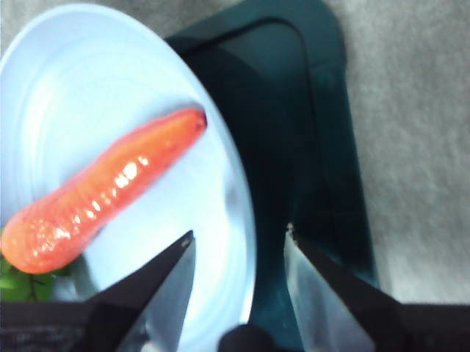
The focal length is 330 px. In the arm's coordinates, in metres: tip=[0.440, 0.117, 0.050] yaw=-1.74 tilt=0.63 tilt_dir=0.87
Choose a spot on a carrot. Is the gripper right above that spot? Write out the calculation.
Carrot: pixel (111, 187)
Spot straight below the gripper: (270, 241)
Gap right in the image ≈ -0.065 m
Gap up in the image ≈ 0.021 m
Image right, in the arm's axes = (cos(yaw), sin(yaw)) = (cos(-1.74), sin(-1.74)) = (-0.168, -0.986)
Image up, in the arm's axes = (-sin(yaw), cos(yaw)) = (0.986, -0.168)
Move = gap right × image right + gap up × image up = -0.065 × (-0.168, -0.986) + 0.021 × (0.986, -0.168) = (0.032, 0.061) m
New position = tip + move = (0.440, 0.117) + (0.032, 0.061) = (0.472, 0.178) m
Length of the move = √(0.032² + 0.061²) = 0.069 m
Lined up (within 0.02 m)? 0.069 ≥ 0.02, so no
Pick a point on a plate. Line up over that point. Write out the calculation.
Plate: pixel (89, 88)
Spot straight below the gripper: (270, 241)
Gap right in the image ≈ -0.093 m
Gap up in the image ≈ 0.069 m
Image right, in the arm's axes = (cos(yaw), sin(yaw)) = (cos(-1.74), sin(-1.74)) = (-0.168, -0.986)
Image up, in the arm's axes = (-sin(yaw), cos(yaw)) = (0.986, -0.168)
Move = gap right × image right + gap up × image up = -0.093 × (-0.168, -0.986) + 0.069 × (0.986, -0.168) = (0.084, 0.080) m
New position = tip + move = (0.440, 0.117) + (0.084, 0.080) = (0.524, 0.197) m
Length of the move = √(0.084² + 0.080²) = 0.116 m
Already lined up (within 0.02 m)? 0.116 ≥ 0.02, so no
